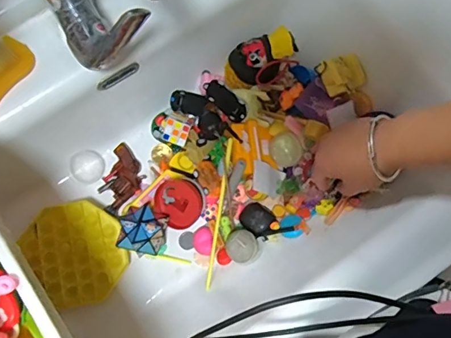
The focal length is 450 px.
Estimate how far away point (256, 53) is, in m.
0.560
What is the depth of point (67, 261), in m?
0.563
